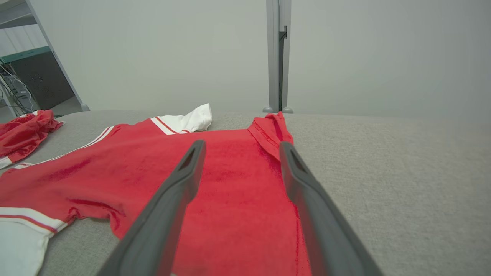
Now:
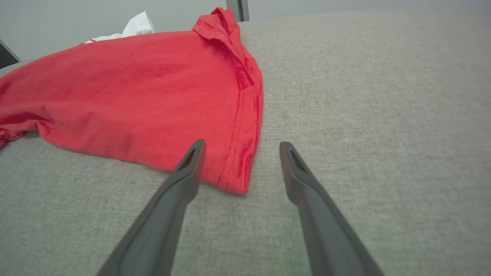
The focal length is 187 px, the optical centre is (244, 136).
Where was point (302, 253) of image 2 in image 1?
out of view
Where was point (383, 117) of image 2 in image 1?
out of view
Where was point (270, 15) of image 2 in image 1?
[307, 98]
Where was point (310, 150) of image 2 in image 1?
out of view
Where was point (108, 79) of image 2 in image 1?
hidden
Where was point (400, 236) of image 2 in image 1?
out of view
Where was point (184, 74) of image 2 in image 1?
[243, 184]
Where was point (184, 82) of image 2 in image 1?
[243, 194]
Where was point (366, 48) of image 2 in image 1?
[414, 179]
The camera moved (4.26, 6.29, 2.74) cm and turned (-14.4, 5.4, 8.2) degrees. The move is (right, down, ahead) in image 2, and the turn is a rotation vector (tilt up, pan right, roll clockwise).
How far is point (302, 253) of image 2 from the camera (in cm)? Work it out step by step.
Same point in image 1: out of view, so can't triangulate
Estimated depth: about 9.0 cm
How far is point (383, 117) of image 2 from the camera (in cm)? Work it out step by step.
Same point in image 1: out of view, so can't triangulate
Estimated depth: about 13.2 cm
